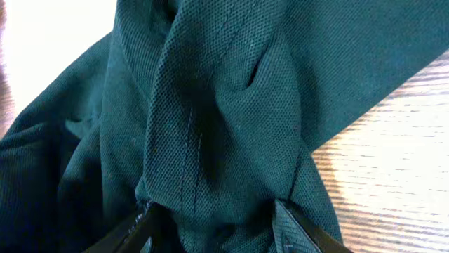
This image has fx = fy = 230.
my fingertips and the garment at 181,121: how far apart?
1.6 inches
